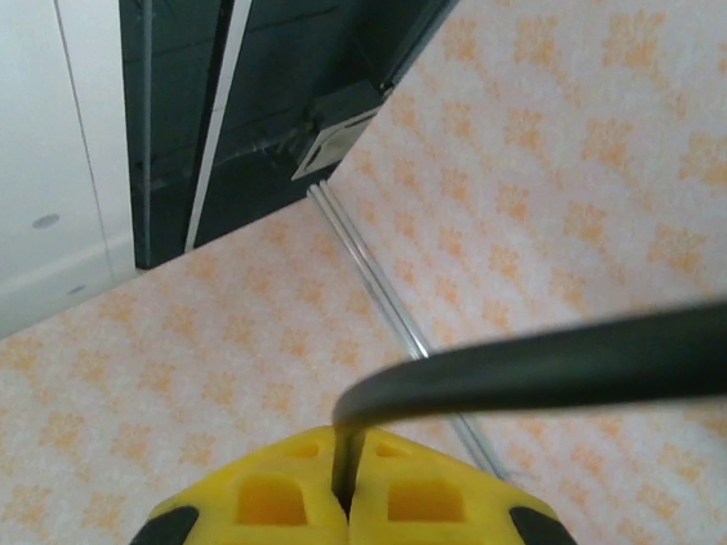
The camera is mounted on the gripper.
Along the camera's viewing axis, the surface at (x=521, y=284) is 67.7 centimetres out.
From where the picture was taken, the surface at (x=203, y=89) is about 326.1 centimetres away.
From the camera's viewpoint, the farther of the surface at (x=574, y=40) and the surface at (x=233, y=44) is the surface at (x=233, y=44).
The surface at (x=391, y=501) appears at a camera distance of 7.0 centimetres.
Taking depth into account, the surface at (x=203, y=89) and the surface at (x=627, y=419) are 327.7 centimetres apart.
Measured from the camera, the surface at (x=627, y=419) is 64.1 centimetres away.
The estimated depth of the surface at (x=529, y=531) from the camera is 6.0 centimetres.
